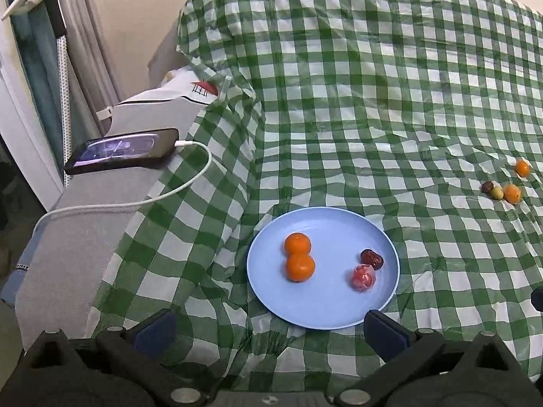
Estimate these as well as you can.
> Does the cloth at (397, 100) come before or after the image centre in a right-to-left scan?
A: after
B: before
B
> When adding a border on one side to centre the cloth at (397, 100), which side gets the border, right or left?
A: left
B: right
B
